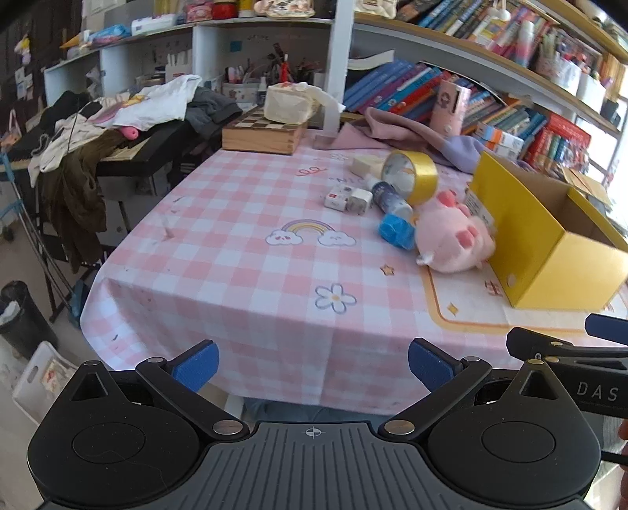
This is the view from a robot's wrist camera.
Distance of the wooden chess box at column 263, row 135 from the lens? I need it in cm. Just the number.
52.1

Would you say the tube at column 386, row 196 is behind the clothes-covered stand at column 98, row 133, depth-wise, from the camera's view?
Nope

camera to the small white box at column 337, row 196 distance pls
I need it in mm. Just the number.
404

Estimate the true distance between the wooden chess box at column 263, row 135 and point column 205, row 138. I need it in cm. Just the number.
21.6

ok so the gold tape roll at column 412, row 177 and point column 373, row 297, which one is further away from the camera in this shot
gold tape roll at column 412, row 177

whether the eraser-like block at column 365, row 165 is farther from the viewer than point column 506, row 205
Yep

